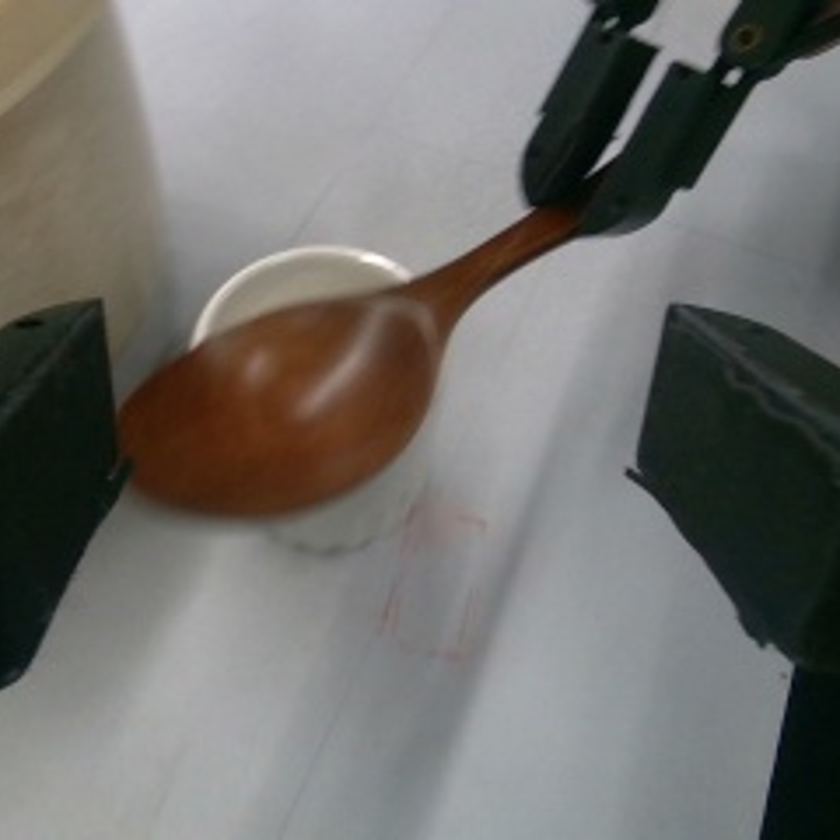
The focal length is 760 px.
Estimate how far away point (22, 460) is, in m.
0.08
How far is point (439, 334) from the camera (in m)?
0.15
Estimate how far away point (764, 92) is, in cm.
33.2
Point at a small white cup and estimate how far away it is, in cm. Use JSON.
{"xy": [316, 271], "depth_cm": 20.3}
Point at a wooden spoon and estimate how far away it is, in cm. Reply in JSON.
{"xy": [281, 411], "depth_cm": 14.4}
